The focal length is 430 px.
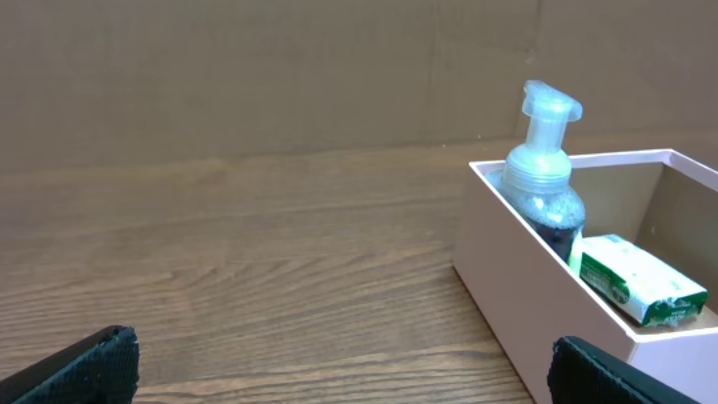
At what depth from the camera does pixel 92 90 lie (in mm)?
516

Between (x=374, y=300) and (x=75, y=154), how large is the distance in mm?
456

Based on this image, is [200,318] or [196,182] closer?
[200,318]

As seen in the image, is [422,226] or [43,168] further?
[43,168]

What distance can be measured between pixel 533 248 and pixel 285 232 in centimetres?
25.4

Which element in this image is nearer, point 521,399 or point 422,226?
point 521,399

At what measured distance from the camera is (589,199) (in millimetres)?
390

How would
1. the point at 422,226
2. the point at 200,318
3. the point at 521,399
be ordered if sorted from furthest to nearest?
the point at 422,226 > the point at 200,318 > the point at 521,399

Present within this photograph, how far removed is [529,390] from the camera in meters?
0.282

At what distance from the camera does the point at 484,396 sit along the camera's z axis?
0.280 meters

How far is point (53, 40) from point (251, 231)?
32.8cm

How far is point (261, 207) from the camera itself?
1.582ft

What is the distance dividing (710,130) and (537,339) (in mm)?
664

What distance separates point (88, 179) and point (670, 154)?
2.064ft

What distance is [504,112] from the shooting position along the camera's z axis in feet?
2.116

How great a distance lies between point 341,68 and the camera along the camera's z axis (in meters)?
0.565

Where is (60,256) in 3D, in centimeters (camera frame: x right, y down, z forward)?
(-28.4, 5.2, 39.8)

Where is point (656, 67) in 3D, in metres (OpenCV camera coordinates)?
(0.443, -0.201, 0.657)

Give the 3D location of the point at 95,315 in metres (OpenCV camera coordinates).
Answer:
(-0.210, 0.090, 0.334)

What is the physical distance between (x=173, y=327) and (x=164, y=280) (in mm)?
60

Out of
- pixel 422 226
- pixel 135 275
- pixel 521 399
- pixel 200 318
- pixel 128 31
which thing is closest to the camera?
pixel 521 399

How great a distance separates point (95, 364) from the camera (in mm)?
78

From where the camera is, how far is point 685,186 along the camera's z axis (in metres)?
0.360
